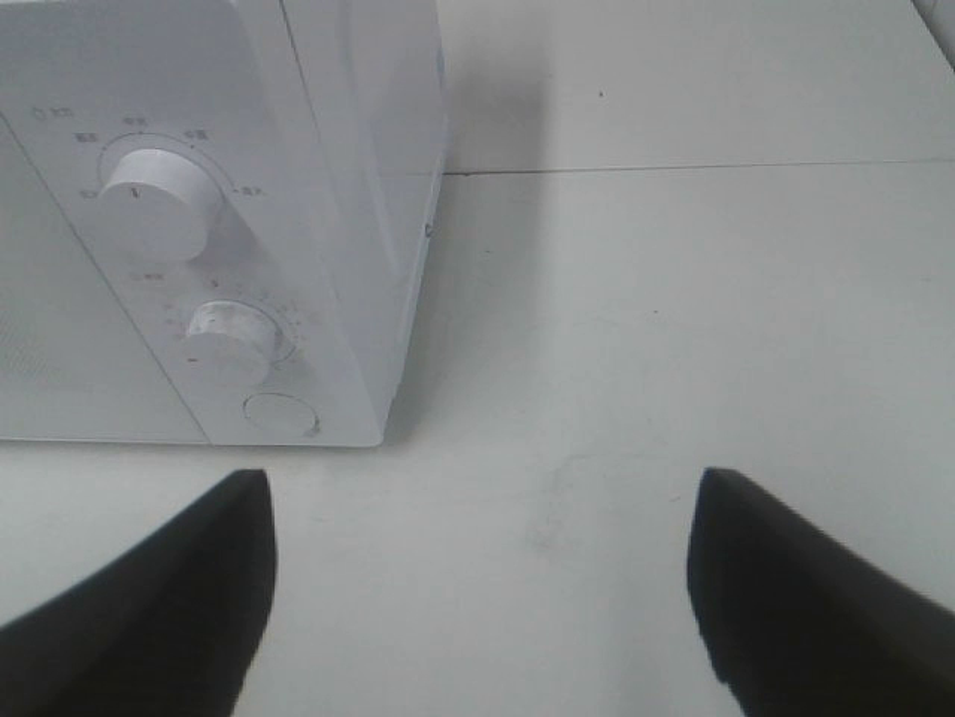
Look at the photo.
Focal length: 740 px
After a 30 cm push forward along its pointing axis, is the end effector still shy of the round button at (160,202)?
no
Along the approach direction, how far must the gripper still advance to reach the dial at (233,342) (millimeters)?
I'd say 182 mm.
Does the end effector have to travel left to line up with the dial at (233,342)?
yes
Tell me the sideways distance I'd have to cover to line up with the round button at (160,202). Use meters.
Roughly 0.102 m left.
